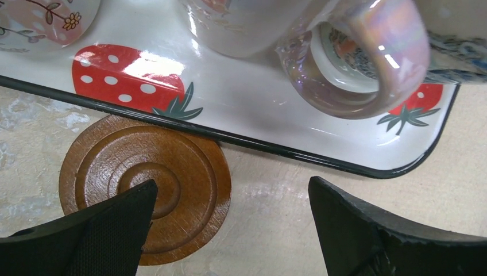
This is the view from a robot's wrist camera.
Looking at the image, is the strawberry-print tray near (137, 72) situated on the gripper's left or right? Left.
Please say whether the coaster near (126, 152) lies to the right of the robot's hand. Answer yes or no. No.
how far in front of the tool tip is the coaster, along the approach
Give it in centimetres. Approximately 2.1 centimetres.
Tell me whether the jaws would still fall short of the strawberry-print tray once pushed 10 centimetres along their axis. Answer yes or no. No.
